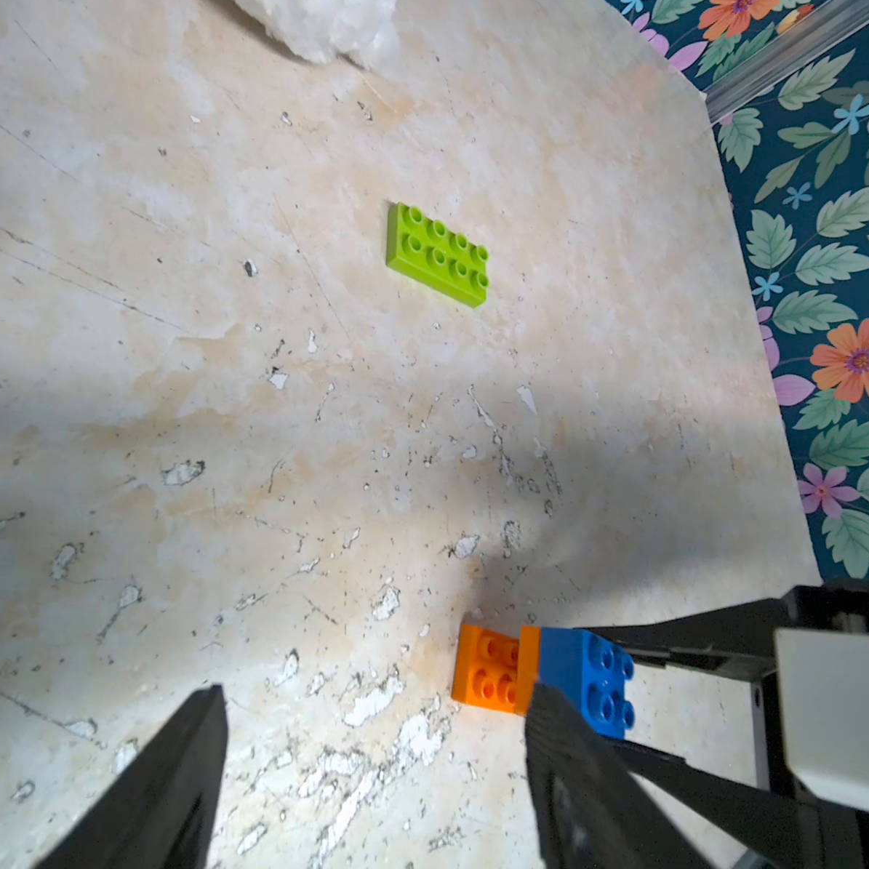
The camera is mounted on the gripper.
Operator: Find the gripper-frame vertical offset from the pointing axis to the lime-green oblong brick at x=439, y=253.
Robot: up by 5.2 cm
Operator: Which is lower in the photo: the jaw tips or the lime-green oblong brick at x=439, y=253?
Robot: the jaw tips
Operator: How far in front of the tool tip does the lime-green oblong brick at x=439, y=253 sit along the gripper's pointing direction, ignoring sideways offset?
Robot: 21.0 cm
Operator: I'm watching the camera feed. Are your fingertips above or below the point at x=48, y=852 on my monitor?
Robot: above
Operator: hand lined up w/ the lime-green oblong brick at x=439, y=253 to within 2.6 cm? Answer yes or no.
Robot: no
